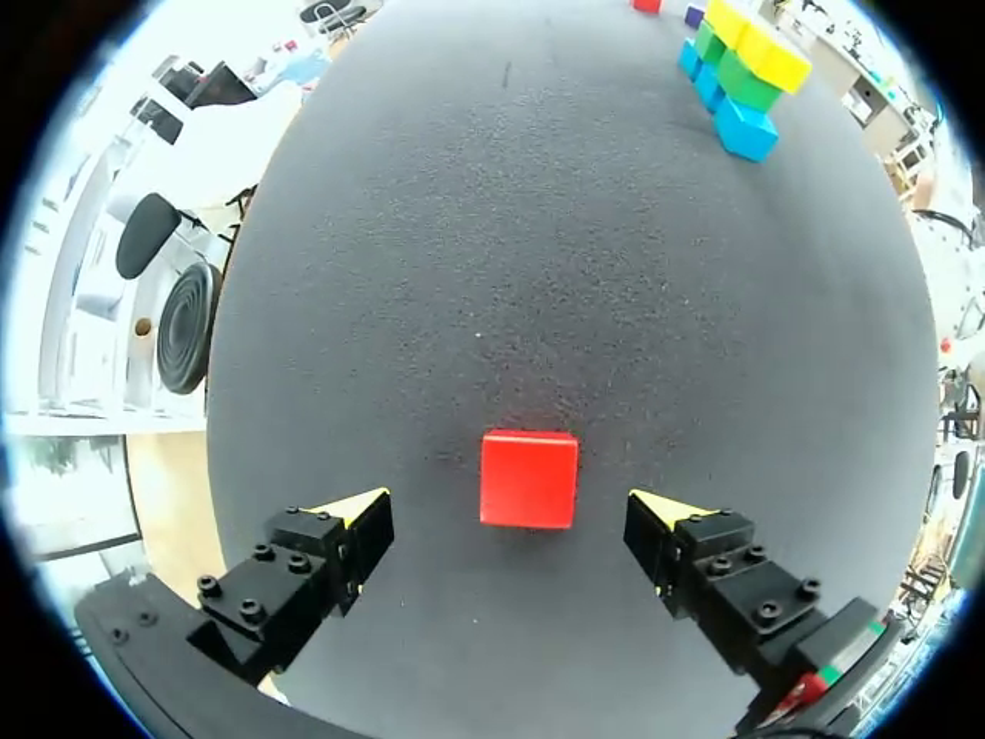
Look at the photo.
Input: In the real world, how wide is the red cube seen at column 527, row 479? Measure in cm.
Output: ~3.2 cm
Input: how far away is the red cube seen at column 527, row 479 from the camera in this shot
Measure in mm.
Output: ~103 mm
